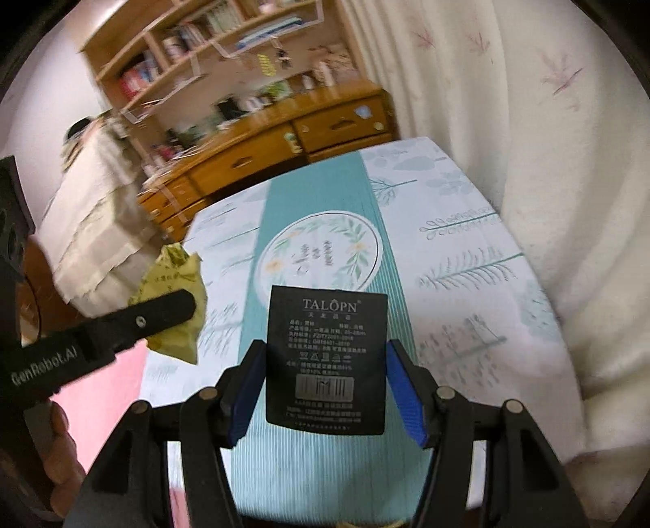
How far does the camera sit from the surface at <527, 171>?
Answer:
8.4 inches
Where along the depth axis is the surface at <172, 163>, counting from the camera?
Answer:
39.5 inches
Need the farther of the surface at <456, 218> and the surface at <147, 226> from the camera.
Answer:
the surface at <147, 226>
Is the distance from the camera to the surface at <355, 317> smaller than the distance from the camera to the surface at <190, 374>?
Answer:
yes
Tell me how far into the scene the surface at <290, 405> sits, measured from the camera.
Answer:
4.3 inches
Can you measure the surface at <147, 226> to the surface at <190, 374>?
Answer:
44.6 inches
